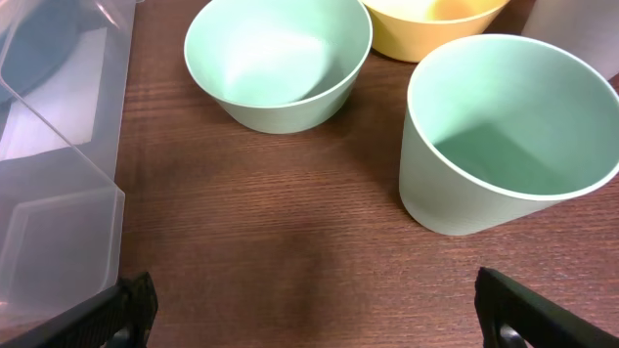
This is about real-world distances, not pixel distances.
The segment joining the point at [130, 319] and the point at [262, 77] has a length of 19.5 centimeters.
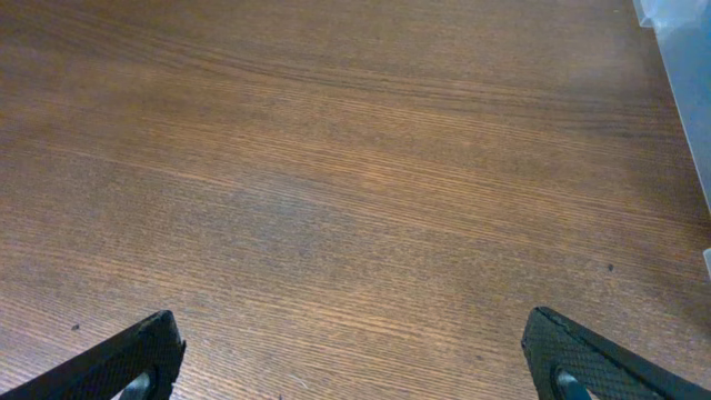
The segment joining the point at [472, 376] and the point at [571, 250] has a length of 10.0 centimeters.
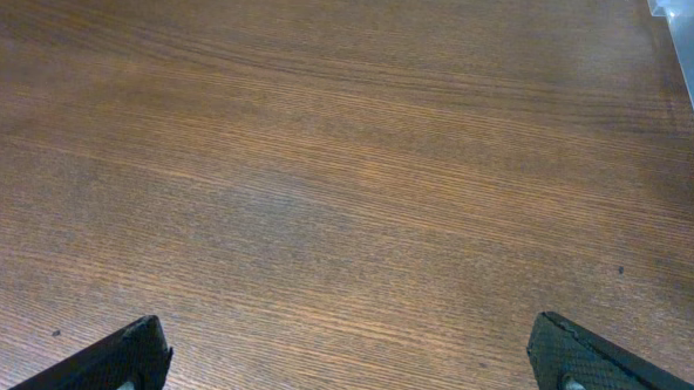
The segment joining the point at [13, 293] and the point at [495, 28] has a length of 39.1 centimeters.
